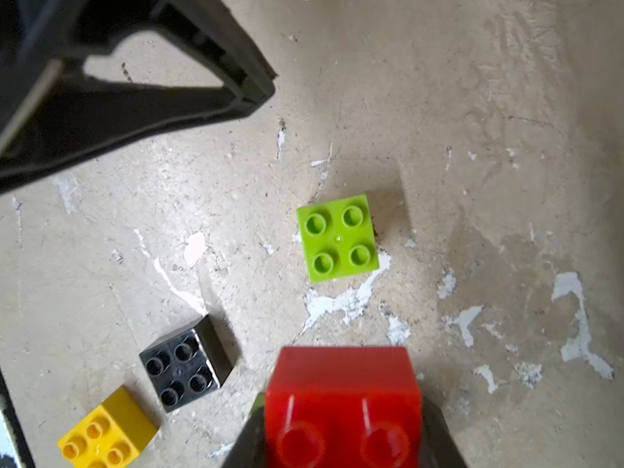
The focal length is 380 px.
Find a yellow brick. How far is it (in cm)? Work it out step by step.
Pixel: (114, 433)
Edges: (88, 415), (129, 463)
Size in pixels = √((129 - 88)² + (463 - 415)²) = 63 px
Actual size ≈ 3.1 cm
Distance from the camera = focal length · actual size / size in pixels = 380 · 3.1 / 63 = 18.7 cm
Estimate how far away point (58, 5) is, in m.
0.051
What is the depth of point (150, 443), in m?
0.216
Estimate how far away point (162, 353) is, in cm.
19.3
